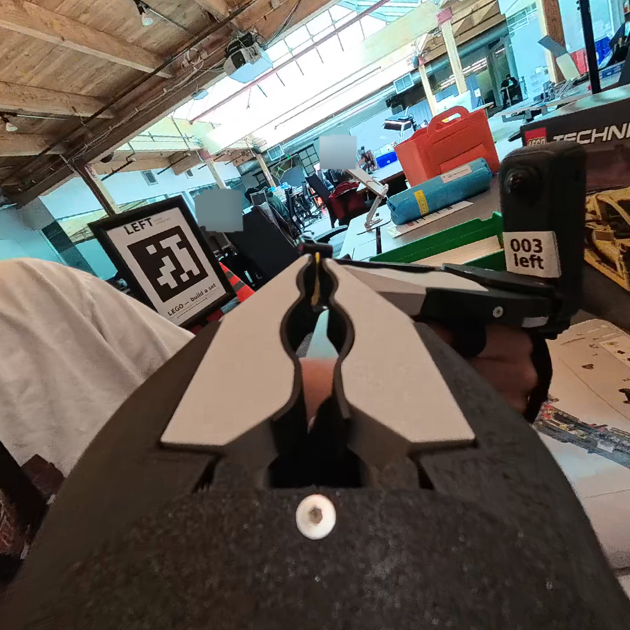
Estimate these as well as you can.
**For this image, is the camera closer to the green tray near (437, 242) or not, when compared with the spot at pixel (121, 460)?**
nope

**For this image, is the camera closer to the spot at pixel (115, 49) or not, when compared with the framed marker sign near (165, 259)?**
nope

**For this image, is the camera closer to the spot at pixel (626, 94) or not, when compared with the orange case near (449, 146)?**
yep

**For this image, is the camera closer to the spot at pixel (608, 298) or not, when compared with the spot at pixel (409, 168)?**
yep

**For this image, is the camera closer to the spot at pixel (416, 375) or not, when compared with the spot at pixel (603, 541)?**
yep

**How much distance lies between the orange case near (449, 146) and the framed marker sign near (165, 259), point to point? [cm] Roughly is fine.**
approximately 114 cm

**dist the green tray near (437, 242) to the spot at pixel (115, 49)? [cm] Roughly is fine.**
approximately 495 cm

